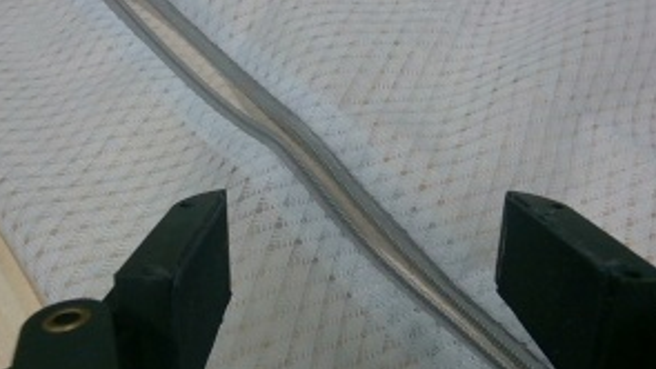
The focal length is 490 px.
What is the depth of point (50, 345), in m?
0.060
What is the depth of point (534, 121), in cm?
16.5
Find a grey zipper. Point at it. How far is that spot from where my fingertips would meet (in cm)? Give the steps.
Where the fingertips would meet: pixel (359, 221), depth ~ 11.2 cm
Grey zipper: pixel (203, 65), depth ~ 17.9 cm
Forward = object depth - fingertip depth = 17.9 - 11.2 = 6.7 cm
Right of the fingertips ~ -5.3 cm
Down from the fingertips ~ -5.4 cm
Straight-line distance = sqrt(forward**2 + right**2 + down**2) = sqrt(6.7**2 + (-5.3)**2 + (-5.4)**2) = 10.1 cm
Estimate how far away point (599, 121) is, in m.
0.165
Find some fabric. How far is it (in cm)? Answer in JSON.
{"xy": [557, 63], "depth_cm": 18.0}
